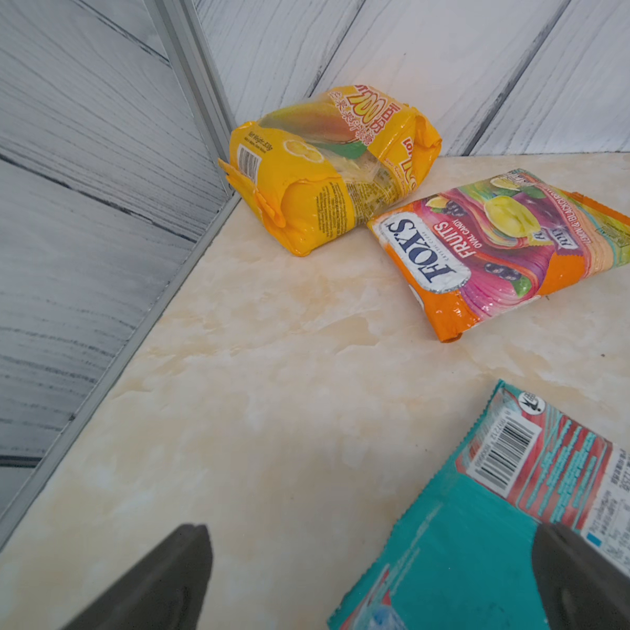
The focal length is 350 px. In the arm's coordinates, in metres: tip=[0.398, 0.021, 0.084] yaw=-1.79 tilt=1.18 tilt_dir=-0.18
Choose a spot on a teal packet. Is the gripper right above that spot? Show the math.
Teal packet: pixel (487, 545)
Going straight down, the gripper lands at: (377, 576)
Offset right in the picture ≈ 0.044 m
Offset up in the picture ≈ 0.008 m
Picture right, in the arm's axes = (cos(yaw), sin(yaw)) = (cos(-1.79), sin(-1.79)) = (-0.217, -0.976)
Picture up, in the arm's axes = (-sin(yaw), cos(yaw)) = (0.976, -0.217)
Move = offset right × picture right + offset up × picture up = 0.044 × (-0.217, -0.976) + 0.008 × (0.976, -0.217) = (-0.002, -0.045) m
Target = tip + move = (0.398, 0.021) + (-0.002, -0.045) = (0.396, -0.024) m
Distance to move = √((-0.002)² + (-0.045)²) = 0.045 m
Lined up (within 0.02 m)? 0.045 ≥ 0.02, so no
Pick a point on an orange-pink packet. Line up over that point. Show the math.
Orange-pink packet: pixel (503, 246)
Going straight down, the gripper lands at: (377, 576)
Offset right in the picture ≈ 0.092 m
Offset up in the picture ≈ 0.170 m
Picture right, in the arm's axes = (cos(yaw), sin(yaw)) = (cos(-1.79), sin(-1.79)) = (-0.217, -0.976)
Picture up, in the arm's axes = (-sin(yaw), cos(yaw)) = (0.976, -0.217)
Move = offset right × picture right + offset up × picture up = 0.092 × (-0.217, -0.976) + 0.170 × (0.976, -0.217) = (0.146, -0.127) m
Target = tip + move = (0.398, 0.021) + (0.146, -0.127) = (0.544, -0.106) m
Distance to move = √(0.146² + (-0.127)²) = 0.194 m
Already lined up (within 0.02 m)? 0.194 ≥ 0.02, so no
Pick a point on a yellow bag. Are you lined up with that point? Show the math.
Yellow bag: pixel (324, 175)
Going straight down, the gripper lands at: (377, 576)
Offset right in the picture ≈ -0.027 m
Offset up in the picture ≈ 0.233 m
Picture right, in the arm's axes = (cos(yaw), sin(yaw)) = (cos(-1.79), sin(-1.79)) = (-0.217, -0.976)
Picture up, in the arm's axes = (-sin(yaw), cos(yaw)) = (0.976, -0.217)
Move = offset right × picture right + offset up × picture up = -0.027 × (-0.217, -0.976) + 0.233 × (0.976, -0.217) = (0.233, -0.024) m
Target = tip + move = (0.398, 0.021) + (0.233, -0.024) = (0.631, -0.003) m
Distance to move = √(0.233² + (-0.024)²) = 0.234 m
Lined up (within 0.02 m)? 0.234 ≥ 0.02, so no
